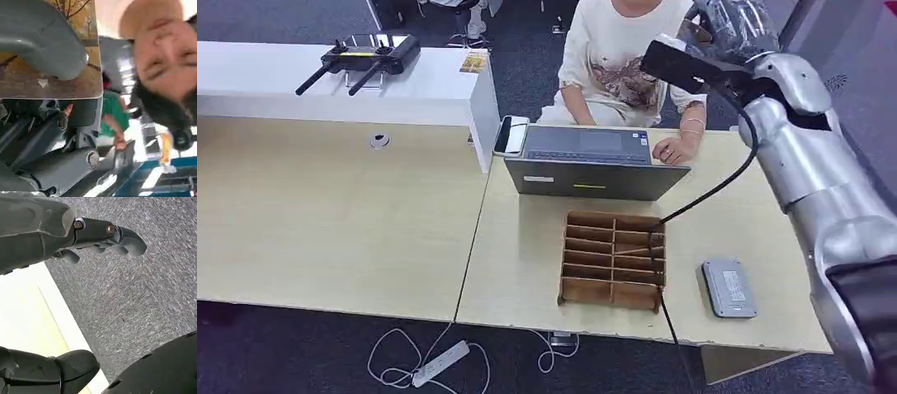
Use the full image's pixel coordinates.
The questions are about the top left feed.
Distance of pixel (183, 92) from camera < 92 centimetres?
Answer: yes
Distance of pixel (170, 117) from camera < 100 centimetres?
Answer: yes
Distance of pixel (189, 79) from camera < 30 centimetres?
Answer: no
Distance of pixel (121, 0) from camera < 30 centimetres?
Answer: no
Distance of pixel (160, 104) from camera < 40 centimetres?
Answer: no
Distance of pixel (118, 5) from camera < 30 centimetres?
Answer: no
